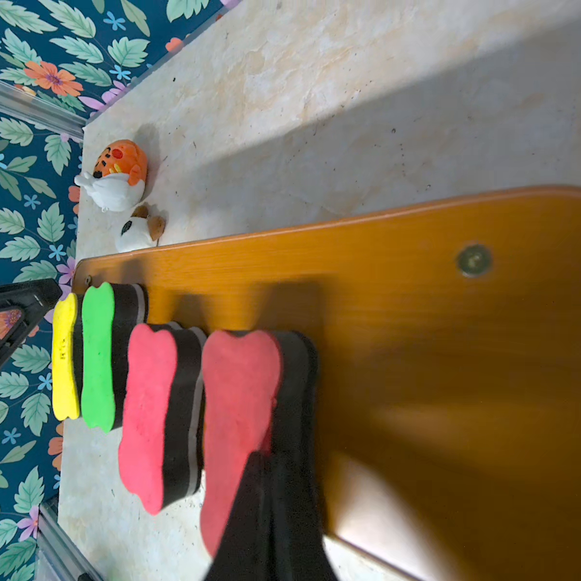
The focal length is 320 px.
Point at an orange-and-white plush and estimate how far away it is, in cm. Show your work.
Position in the image: (115, 184)
Edge pixels: (95, 201), (145, 153)
Size in the image = sqrt((145 - 95)^2 + (201 - 153)^2) = 69 px
Real size: about 9.3 cm
Distance from the camera = focal length * real size / size in the image = 320 * 9.3 / 69 = 43.1 cm
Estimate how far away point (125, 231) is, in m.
0.435
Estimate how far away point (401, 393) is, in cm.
8.9
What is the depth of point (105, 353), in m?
0.171
